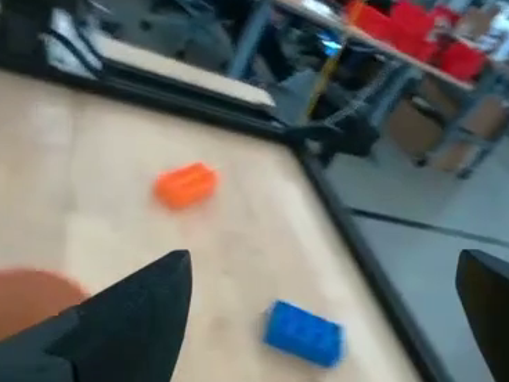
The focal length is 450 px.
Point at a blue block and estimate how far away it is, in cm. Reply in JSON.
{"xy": [302, 334], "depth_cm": 35.1}
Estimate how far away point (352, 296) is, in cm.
45.1
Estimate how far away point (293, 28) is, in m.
3.314
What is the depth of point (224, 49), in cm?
340.6
